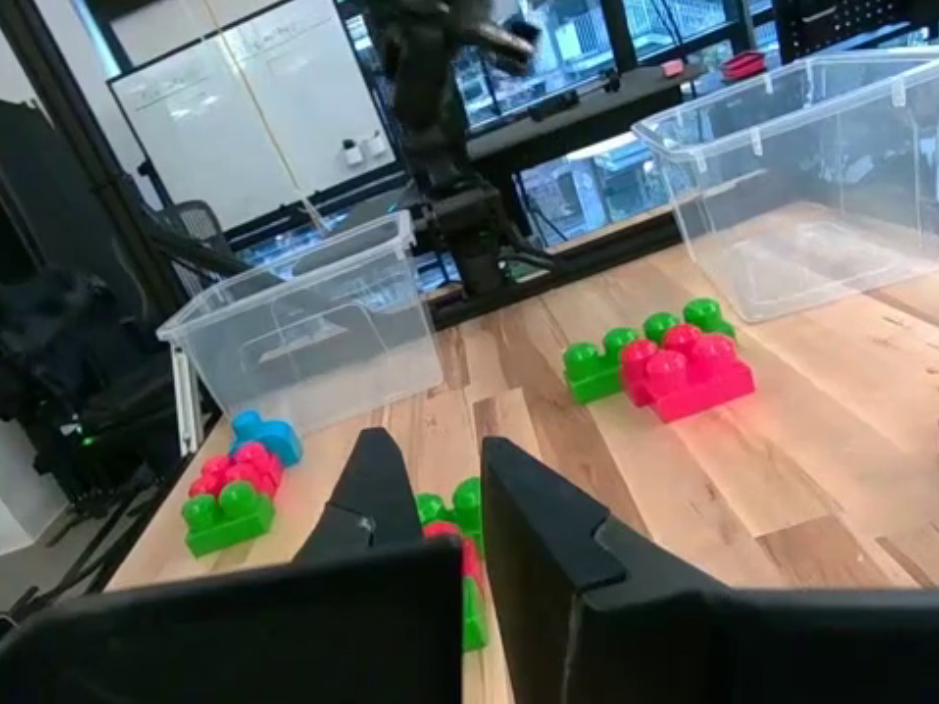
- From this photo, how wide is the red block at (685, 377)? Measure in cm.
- About 7.4 cm.
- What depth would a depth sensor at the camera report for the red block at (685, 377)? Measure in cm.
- About 41.5 cm.
